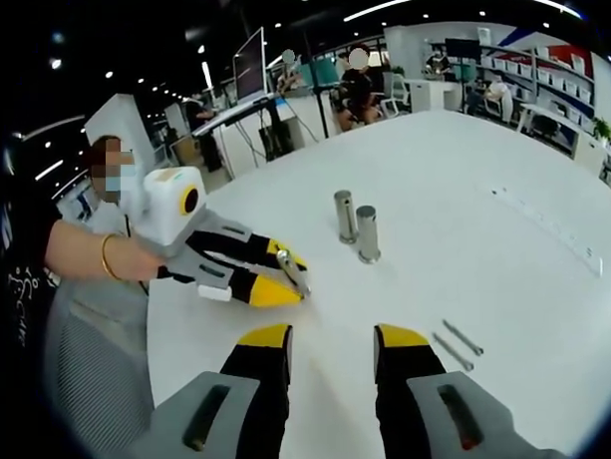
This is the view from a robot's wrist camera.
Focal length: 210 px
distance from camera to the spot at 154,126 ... 3.341 meters
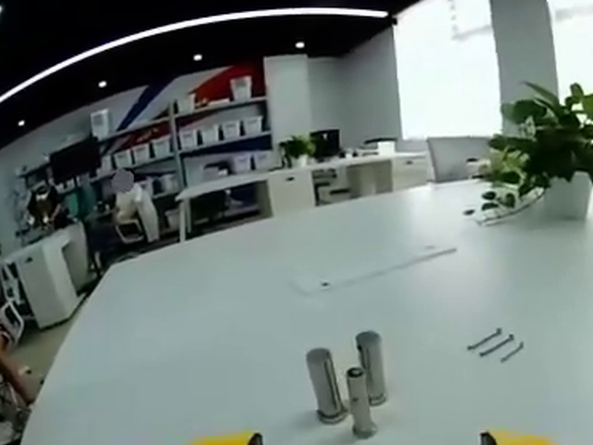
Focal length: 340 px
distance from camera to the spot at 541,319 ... 0.304 meters
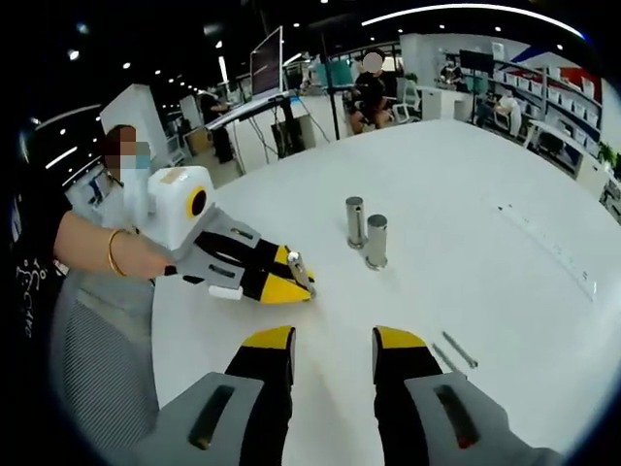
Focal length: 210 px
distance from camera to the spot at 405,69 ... 3.621 meters
